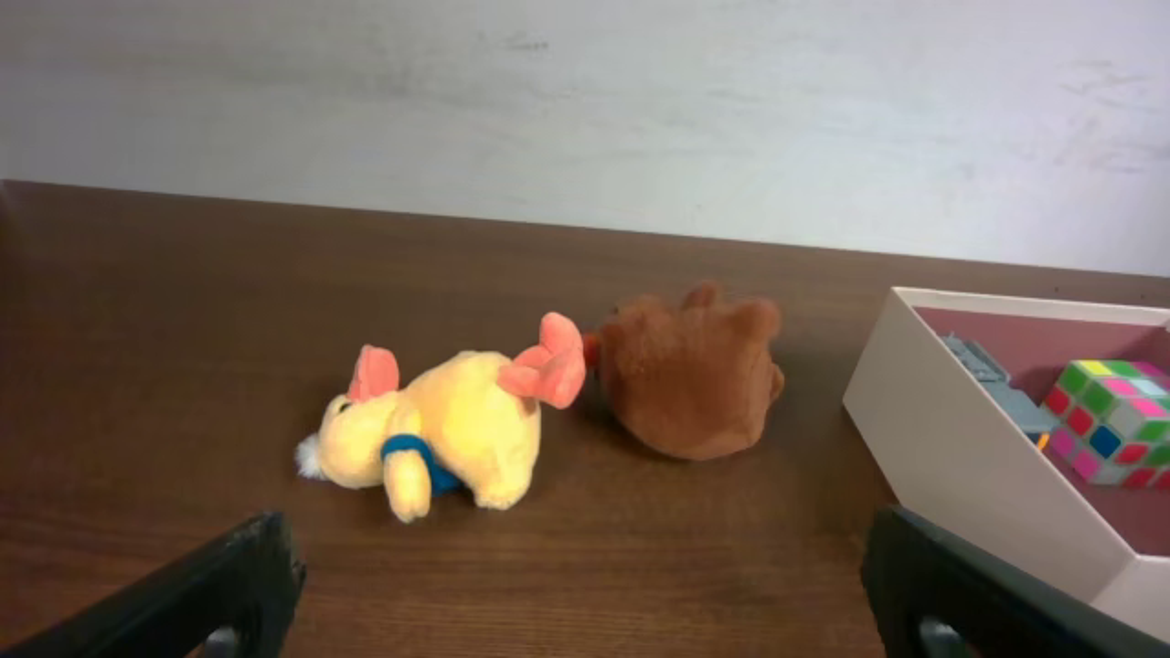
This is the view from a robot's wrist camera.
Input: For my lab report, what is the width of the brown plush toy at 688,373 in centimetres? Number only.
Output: 10
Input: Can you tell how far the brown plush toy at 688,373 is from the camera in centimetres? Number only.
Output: 33
